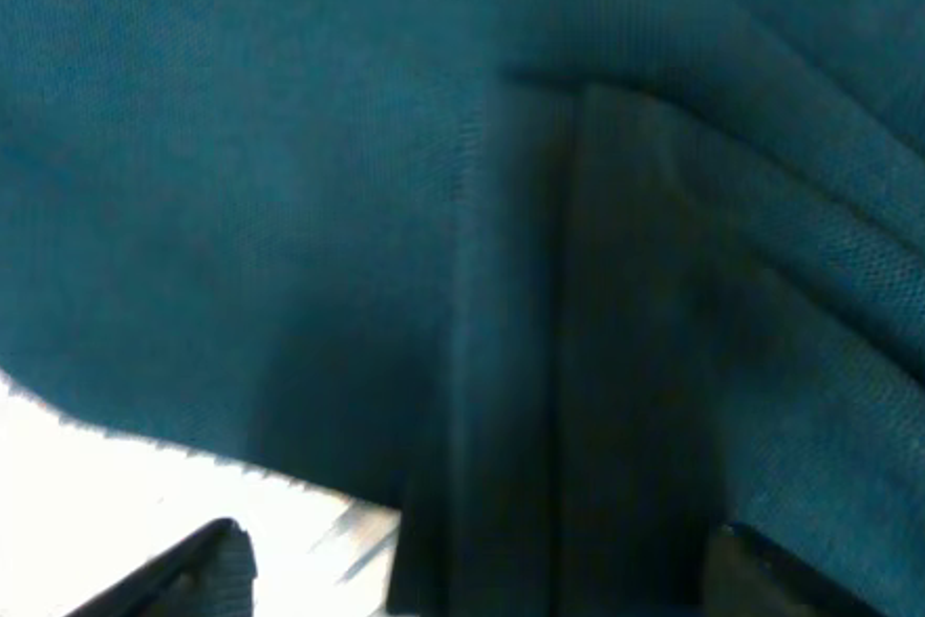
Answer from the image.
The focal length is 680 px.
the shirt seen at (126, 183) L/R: Left
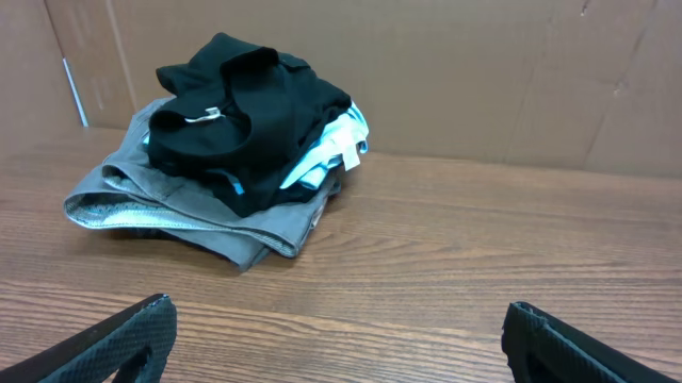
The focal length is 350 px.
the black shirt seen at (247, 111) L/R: Left
